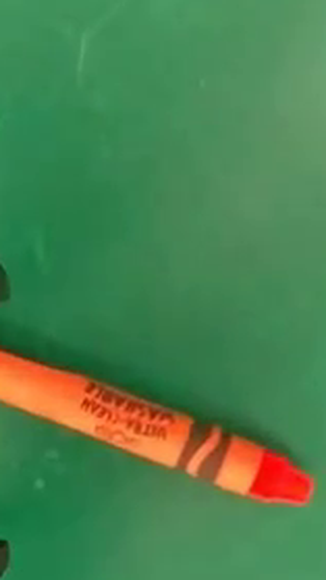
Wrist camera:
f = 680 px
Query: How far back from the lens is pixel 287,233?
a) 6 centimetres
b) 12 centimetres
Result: b)
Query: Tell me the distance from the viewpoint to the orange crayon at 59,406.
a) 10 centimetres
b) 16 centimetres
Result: a)
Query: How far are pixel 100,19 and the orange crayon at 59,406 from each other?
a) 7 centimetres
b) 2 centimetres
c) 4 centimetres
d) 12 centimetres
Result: a)
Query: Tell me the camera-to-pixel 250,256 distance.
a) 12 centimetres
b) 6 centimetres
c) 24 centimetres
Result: a)
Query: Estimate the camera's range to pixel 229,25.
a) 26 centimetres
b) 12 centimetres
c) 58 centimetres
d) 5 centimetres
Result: b)
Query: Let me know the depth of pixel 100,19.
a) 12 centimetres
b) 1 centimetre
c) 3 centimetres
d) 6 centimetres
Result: a)
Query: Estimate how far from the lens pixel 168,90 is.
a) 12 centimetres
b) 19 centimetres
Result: a)
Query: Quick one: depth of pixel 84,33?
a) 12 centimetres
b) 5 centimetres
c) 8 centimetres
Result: a)
